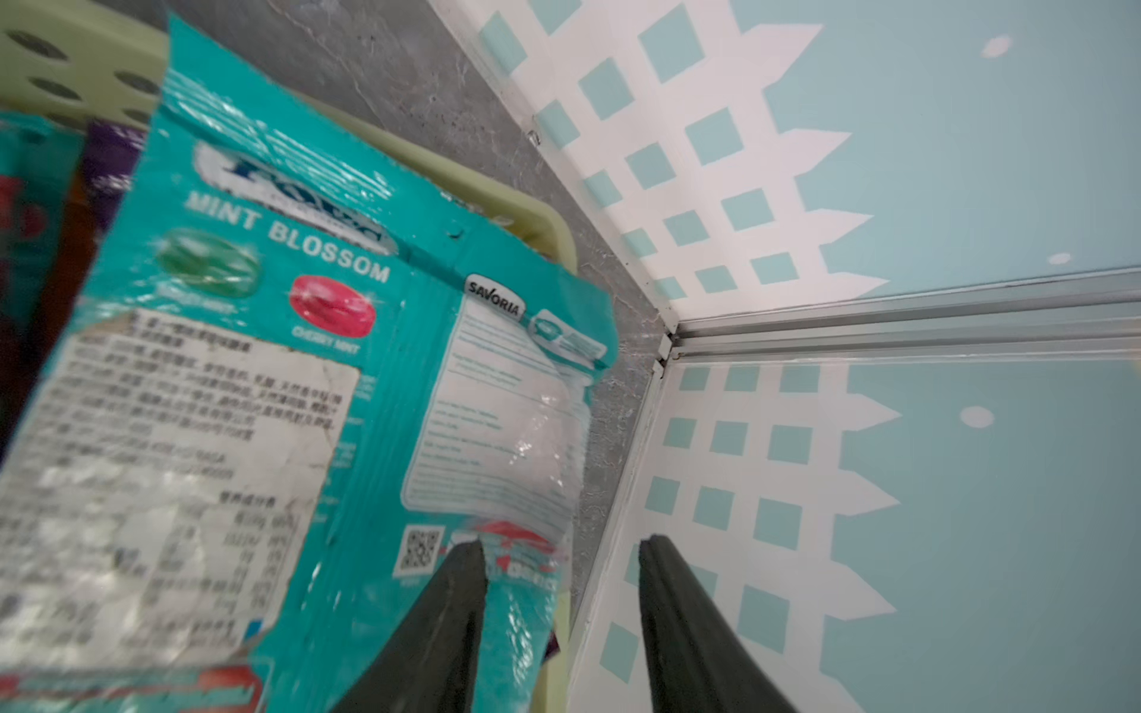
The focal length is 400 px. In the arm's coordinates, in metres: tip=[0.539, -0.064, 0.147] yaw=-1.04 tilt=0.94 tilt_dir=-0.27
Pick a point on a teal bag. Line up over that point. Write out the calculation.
Teal bag: pixel (327, 365)
Spot straight below the gripper: (491, 542)
Offset right in the picture ≈ -0.046 m
Offset up in the picture ≈ 0.046 m
Picture right, in the arm's axes = (cos(yaw), sin(yaw)) = (cos(-1.04), sin(-1.04)) = (0.506, -0.862)
Picture up, in the arm's axes = (-sin(yaw), cos(yaw)) = (0.862, 0.506)
Move = offset right * picture right + offset up * picture up = -0.046 * (0.506, -0.862) + 0.046 * (0.862, 0.506) = (0.016, 0.063) m
New position = tip + move = (0.539, -0.064) + (0.016, 0.063) = (0.555, -0.001) m
Distance to move = sqrt(0.016^2 + 0.063^2) = 0.065 m
Lined up before the move (within 0.02 m)? 0.065 >= 0.02, so no
